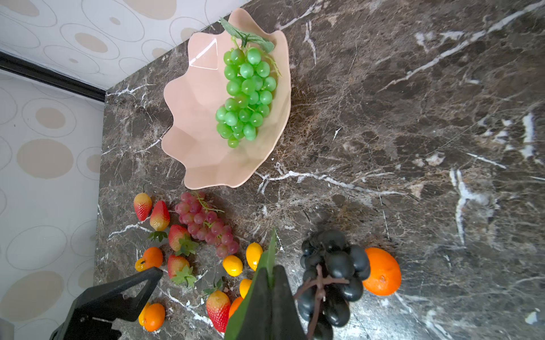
How far is point (323,168) from me, looking through this camera? No need to be exact. Tell me briefly.

Looks like 26 cm.

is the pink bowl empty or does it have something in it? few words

Not empty, fruit in it

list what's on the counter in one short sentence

There are grapes, strawberries, oranges, small yellow fruits and a pink bowl.

How far away from the viewer does point (94,235) sit? No need to be exact. Answer in a sentence.

I'd estimate 61 cm.

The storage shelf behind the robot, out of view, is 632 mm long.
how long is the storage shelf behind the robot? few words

632 mm

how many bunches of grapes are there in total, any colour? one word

Three

For my depth test, please say which of point (65,12) and the tangerine at (381,272) is the farther object. Tell me briefly.

Point (65,12), by depth.

